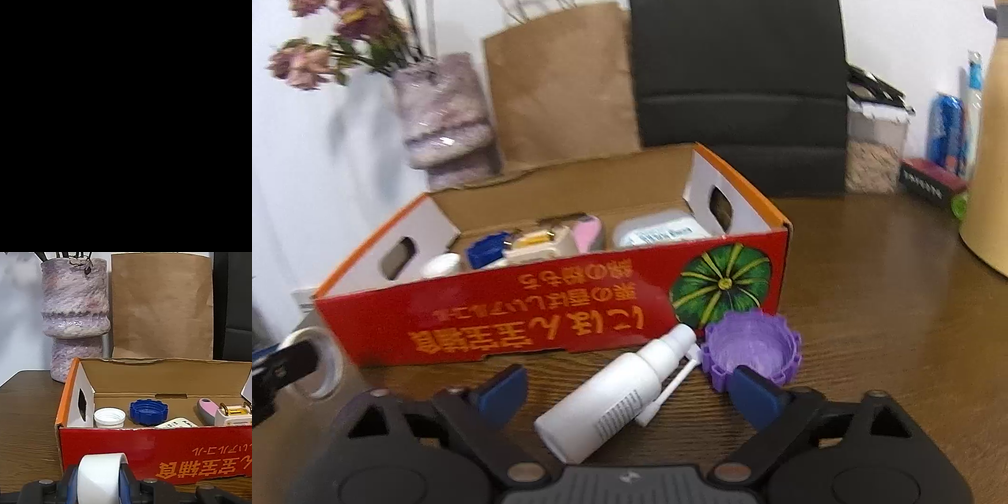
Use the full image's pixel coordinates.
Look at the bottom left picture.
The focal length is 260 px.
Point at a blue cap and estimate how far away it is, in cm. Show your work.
Pixel: (149, 411)
Edge pixels: (129, 412), (167, 412)
Size in pixels = 167 - 129 = 38 px
Real size: about 5.4 cm
Depth = focal length * real size / size in pixels = 260 * 5.4 / 38 = 36.9 cm
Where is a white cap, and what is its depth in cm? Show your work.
Pixel: (109, 417)
Edge pixels: (93, 417), (125, 417)
Size in pixels = 125 - 93 = 32 px
Real size: about 4.2 cm
Depth = focal length * real size / size in pixels = 260 * 4.2 / 32 = 34.1 cm
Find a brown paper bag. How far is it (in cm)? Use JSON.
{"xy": [161, 306], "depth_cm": 47.0}
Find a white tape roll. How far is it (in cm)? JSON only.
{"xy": [98, 483], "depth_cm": 12.4}
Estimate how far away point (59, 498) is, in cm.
9.6
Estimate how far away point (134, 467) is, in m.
0.230
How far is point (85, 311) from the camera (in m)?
0.436
